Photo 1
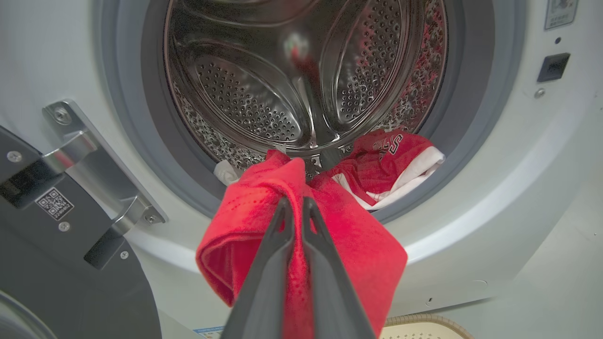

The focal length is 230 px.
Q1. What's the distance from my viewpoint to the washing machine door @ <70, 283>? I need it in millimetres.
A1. 160 millimeters

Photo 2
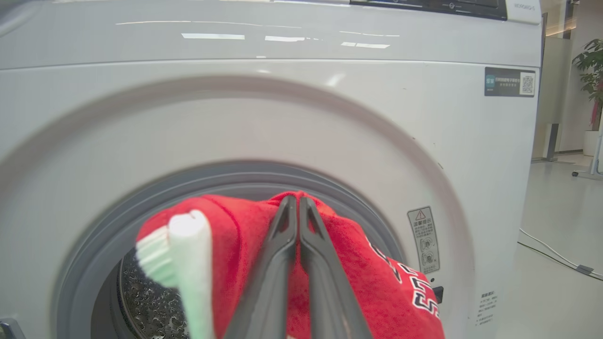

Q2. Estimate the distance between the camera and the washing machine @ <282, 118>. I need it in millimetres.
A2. 164 millimeters

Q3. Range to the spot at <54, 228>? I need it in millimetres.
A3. 150 millimeters

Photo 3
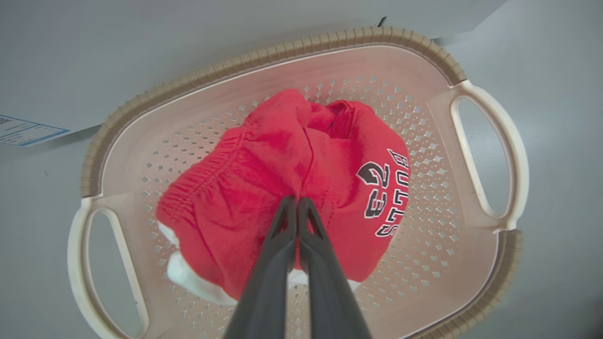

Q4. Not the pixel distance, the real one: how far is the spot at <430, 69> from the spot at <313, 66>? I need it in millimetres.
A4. 88 millimeters

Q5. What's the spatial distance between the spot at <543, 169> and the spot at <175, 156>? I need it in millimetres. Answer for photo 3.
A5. 553 millimeters

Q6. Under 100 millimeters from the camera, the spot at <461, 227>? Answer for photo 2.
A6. nope

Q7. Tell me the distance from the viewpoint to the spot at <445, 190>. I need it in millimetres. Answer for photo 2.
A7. 213 millimeters

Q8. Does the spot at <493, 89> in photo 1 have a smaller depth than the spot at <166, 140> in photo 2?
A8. nope

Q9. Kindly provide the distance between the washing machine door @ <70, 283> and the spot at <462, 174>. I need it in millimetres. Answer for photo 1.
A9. 373 millimeters

